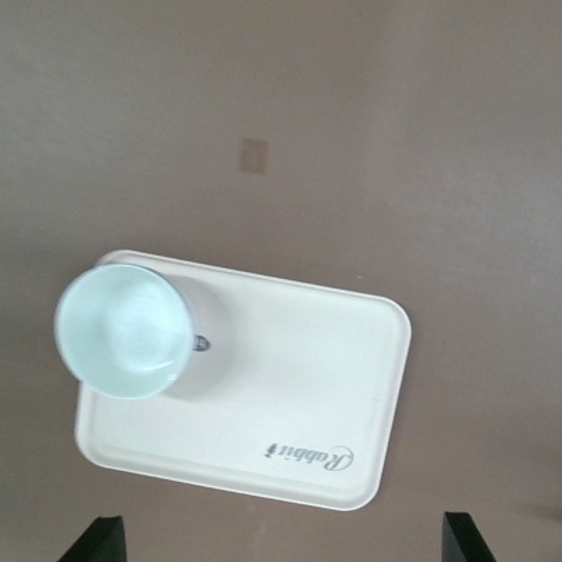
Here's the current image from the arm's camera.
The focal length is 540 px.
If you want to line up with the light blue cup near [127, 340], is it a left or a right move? Measured against the claw, the light blue cup near [127, 340] lies left.
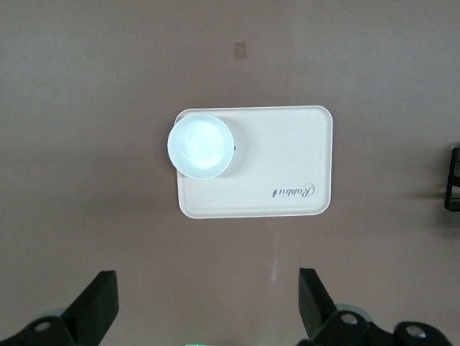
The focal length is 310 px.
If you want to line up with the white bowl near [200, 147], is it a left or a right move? Measured against the claw, the white bowl near [200, 147] lies left.
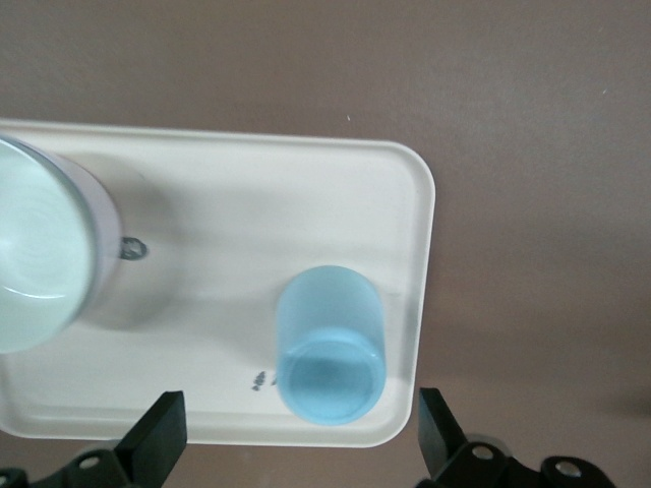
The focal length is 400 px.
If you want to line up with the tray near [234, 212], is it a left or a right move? Measured against the claw, the tray near [234, 212] lies left.
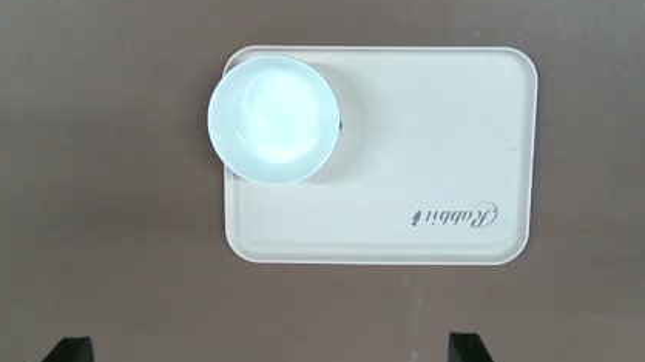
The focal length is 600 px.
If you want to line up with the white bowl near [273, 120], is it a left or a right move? Measured against the claw, the white bowl near [273, 120] lies left.
